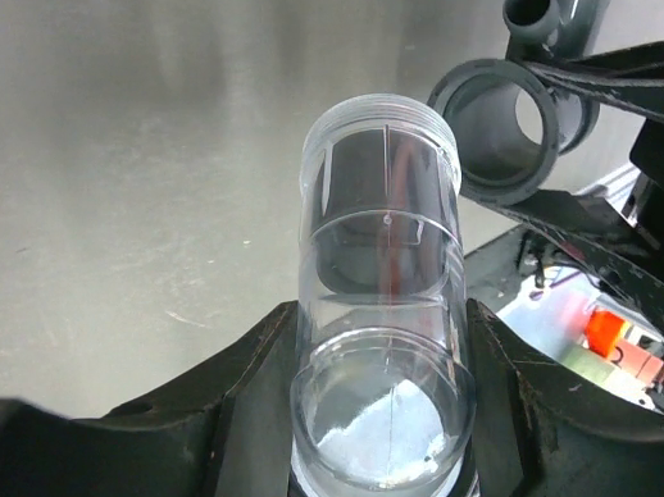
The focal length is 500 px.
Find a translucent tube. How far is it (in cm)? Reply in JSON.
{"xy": [381, 390], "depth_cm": 11.0}
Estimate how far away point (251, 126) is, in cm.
23.5
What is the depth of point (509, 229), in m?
0.507
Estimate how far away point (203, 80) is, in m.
0.207
